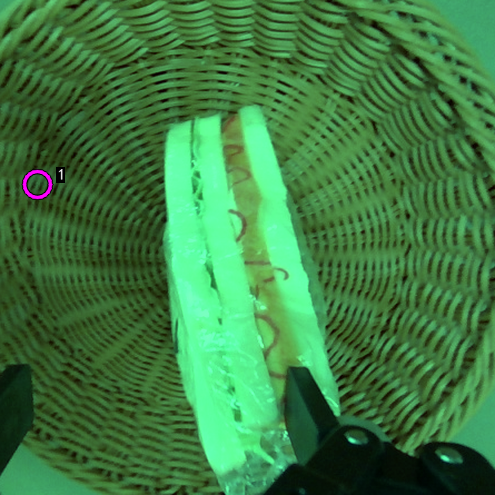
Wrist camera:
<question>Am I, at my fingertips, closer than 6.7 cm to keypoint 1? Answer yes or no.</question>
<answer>No.</answer>
